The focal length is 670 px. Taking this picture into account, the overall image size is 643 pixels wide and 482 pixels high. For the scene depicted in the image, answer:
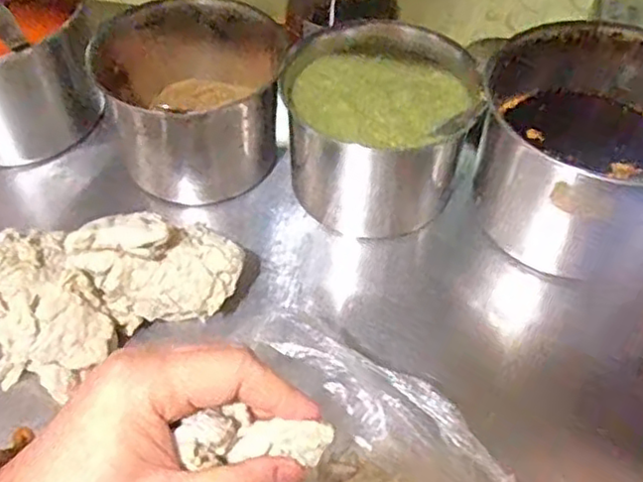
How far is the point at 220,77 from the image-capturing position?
0.536 m

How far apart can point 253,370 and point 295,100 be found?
22.6 centimetres

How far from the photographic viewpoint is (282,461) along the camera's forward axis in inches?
11.56

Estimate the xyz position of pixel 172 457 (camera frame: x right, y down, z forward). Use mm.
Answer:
(-62, 90, 276)

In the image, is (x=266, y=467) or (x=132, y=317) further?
(x=132, y=317)

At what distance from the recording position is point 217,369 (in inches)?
10.85

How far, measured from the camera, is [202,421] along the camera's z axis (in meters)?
0.285

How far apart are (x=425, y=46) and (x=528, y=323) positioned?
227 mm

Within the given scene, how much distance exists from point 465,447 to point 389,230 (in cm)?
19.8

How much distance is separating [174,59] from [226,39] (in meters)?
0.044

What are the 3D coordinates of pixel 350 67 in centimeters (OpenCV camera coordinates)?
(2.1, -12.4, 47.8)

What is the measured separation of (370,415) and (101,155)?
1.057 feet

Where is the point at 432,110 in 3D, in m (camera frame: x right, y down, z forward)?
(0.074, -0.088, 0.452)

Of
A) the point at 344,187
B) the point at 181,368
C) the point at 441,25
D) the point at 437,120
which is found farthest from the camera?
the point at 441,25

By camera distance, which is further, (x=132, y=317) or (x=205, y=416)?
(x=132, y=317)

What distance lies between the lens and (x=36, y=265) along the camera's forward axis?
1.350 ft

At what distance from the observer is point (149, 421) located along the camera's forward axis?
0.264 m

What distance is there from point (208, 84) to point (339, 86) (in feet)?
0.417

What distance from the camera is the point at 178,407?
10.75 inches

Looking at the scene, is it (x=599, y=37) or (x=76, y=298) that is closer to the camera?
(x=76, y=298)

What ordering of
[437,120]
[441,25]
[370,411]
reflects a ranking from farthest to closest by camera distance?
1. [441,25]
2. [437,120]
3. [370,411]

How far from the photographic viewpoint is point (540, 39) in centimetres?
47.8

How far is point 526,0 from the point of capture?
628mm
